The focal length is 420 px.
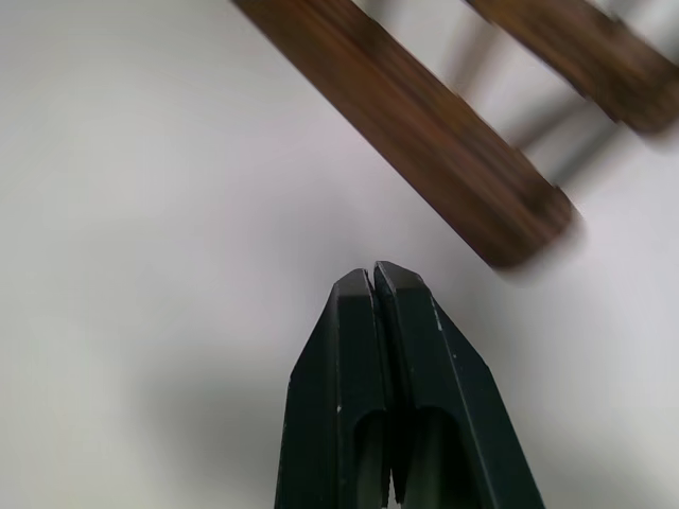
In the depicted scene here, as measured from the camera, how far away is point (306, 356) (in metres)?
0.067

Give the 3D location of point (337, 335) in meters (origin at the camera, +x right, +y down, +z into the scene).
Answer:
(0.001, 0.013, 0.067)

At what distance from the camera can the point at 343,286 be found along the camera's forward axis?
0.265 feet

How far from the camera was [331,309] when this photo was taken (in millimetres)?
75

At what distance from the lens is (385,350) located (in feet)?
0.234

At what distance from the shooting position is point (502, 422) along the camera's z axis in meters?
0.059

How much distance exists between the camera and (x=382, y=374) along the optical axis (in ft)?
0.216

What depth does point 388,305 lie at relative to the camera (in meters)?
0.074

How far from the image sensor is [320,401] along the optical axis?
6.0cm

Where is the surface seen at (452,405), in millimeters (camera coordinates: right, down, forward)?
(16, 21, 58)

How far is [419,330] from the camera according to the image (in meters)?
0.067

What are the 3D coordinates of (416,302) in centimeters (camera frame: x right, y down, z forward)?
(1.4, 0.8, 7.2)
